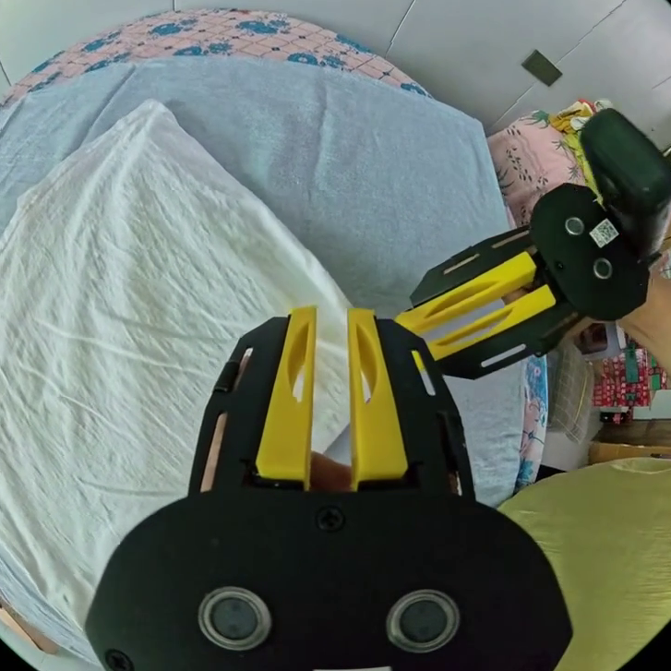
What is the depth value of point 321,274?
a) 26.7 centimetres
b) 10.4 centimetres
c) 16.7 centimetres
a)
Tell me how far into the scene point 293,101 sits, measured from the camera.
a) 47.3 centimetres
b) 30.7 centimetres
b)
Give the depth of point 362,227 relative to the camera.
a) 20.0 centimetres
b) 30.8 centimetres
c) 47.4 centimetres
b)
